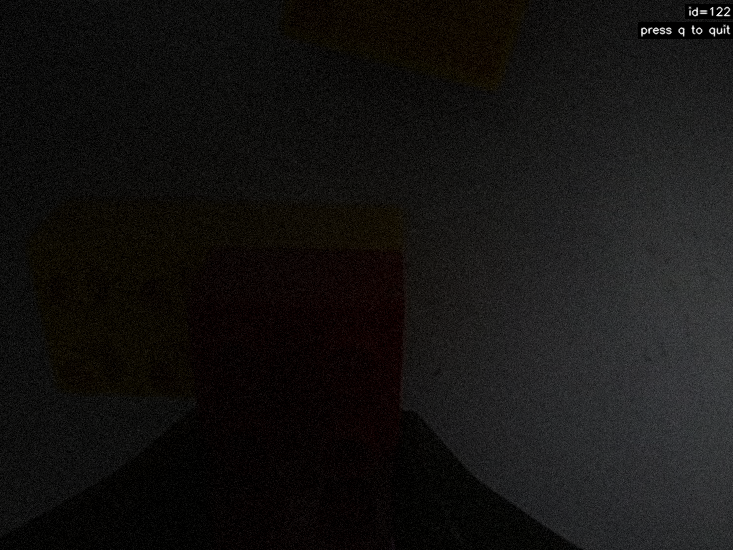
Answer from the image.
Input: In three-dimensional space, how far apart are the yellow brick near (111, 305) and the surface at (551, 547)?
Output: Roughly 9 centimeters.
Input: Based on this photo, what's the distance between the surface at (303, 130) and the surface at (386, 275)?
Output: The distance is about 3 centimeters.
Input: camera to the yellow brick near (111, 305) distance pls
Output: I'd say 13 centimeters.
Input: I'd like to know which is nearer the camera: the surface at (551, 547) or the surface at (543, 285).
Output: The surface at (551, 547) is in front.
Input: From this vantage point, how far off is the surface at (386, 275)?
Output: Somewhere near 12 centimeters.
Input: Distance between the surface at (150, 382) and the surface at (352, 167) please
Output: That's roughly 5 centimeters.
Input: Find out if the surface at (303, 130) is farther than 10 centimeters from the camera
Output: Yes
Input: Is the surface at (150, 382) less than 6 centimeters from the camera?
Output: No
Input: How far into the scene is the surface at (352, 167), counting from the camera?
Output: The depth is 14 centimeters.
